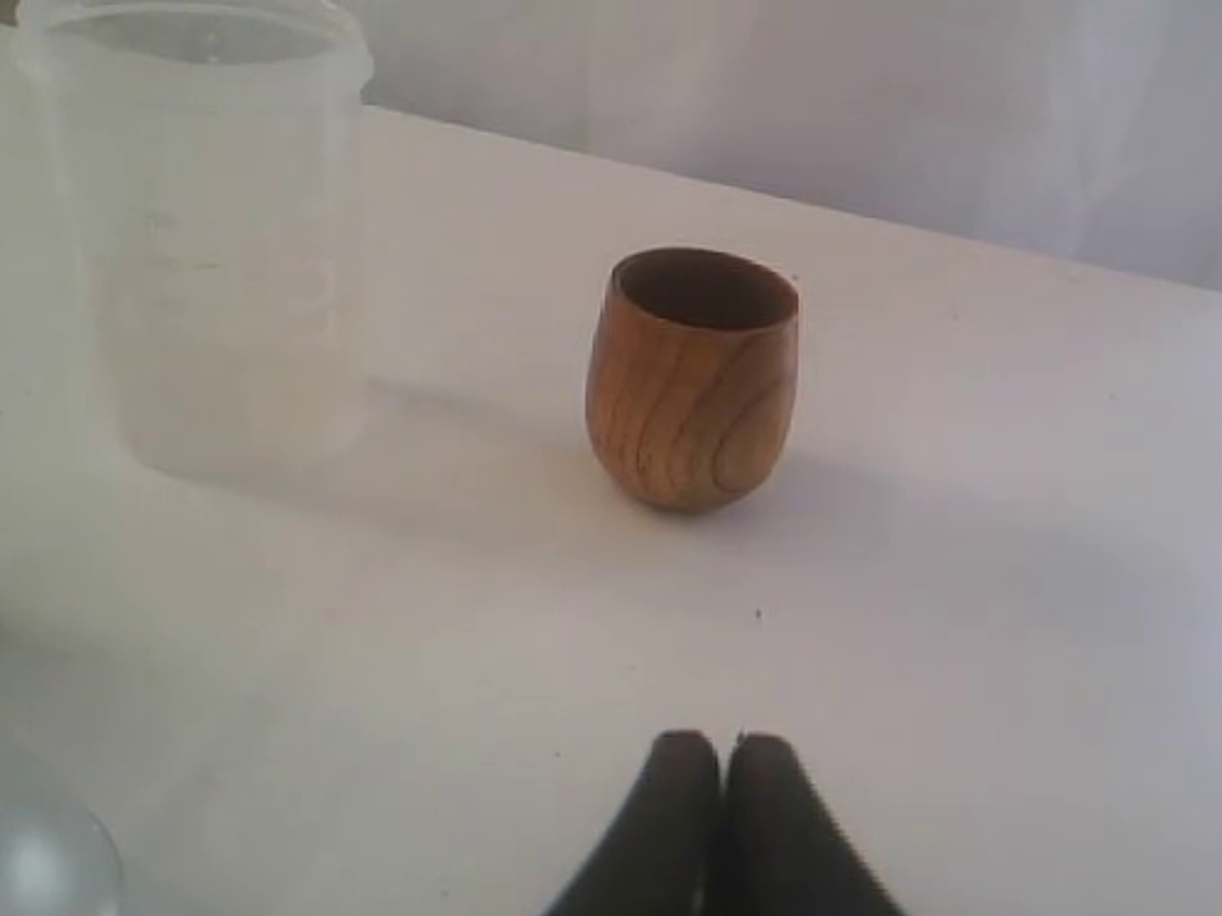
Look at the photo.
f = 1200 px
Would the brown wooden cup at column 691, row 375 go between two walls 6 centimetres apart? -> nope
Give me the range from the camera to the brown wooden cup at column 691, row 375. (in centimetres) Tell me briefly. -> Its depth is about 39.6 centimetres.
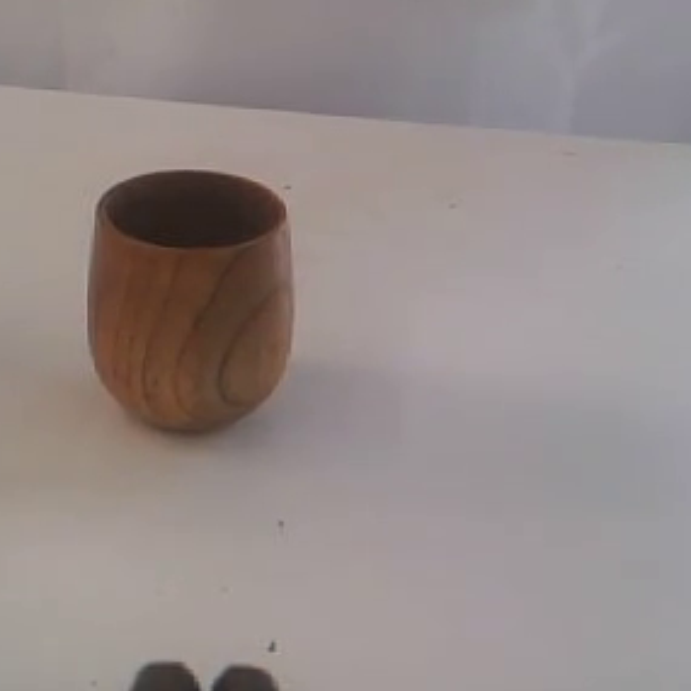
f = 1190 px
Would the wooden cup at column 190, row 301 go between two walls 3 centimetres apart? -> nope
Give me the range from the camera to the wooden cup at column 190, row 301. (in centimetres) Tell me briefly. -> Its depth is about 39.5 centimetres.
